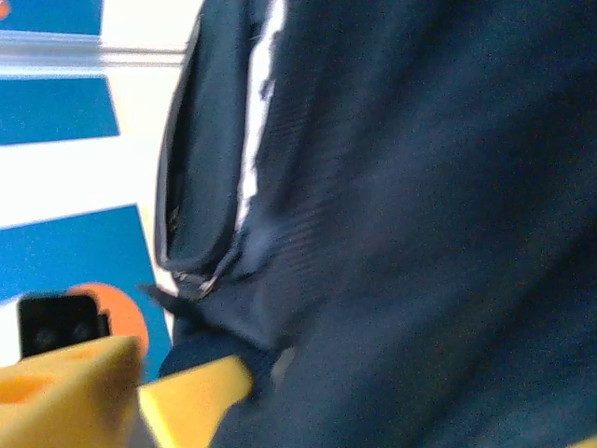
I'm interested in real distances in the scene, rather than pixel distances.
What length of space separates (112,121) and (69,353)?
58.6cm

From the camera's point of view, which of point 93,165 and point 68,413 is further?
point 93,165

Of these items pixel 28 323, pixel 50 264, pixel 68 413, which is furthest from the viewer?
pixel 50 264

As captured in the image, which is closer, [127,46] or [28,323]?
[28,323]

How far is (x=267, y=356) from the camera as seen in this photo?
142mm

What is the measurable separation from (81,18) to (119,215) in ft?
0.91

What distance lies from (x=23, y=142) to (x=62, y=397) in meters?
0.59

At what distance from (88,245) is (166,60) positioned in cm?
32.7

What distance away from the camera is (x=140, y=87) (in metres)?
0.60

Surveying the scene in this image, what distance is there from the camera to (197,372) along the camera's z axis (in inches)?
5.41

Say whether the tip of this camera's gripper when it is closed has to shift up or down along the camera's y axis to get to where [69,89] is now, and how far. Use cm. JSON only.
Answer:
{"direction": "up", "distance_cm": 23.9}

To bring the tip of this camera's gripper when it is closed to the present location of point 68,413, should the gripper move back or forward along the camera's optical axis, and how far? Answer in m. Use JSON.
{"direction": "back", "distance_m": 0.026}

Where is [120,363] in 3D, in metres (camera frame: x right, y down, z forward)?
(-0.042, 0.033, 0.086)

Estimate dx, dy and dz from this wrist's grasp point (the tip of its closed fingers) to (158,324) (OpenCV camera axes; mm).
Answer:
(-224, 127, 493)

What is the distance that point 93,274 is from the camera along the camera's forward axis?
1.800 feet

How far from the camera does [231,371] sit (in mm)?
140

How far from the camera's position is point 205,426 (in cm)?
12.8

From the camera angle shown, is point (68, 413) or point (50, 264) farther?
point (50, 264)

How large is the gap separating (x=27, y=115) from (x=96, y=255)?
0.22 meters

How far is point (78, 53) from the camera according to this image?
0.54m

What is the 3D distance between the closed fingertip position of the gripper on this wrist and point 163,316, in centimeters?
55.5

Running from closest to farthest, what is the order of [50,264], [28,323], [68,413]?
[68,413]
[28,323]
[50,264]

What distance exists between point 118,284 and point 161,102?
30.8cm

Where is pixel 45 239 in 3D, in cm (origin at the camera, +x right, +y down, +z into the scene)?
(-36.2, 2.2, 52.2)

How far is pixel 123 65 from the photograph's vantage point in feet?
1.91

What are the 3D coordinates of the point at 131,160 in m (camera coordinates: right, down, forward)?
(-0.266, -0.103, 0.589)

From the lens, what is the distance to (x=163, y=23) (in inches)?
21.41
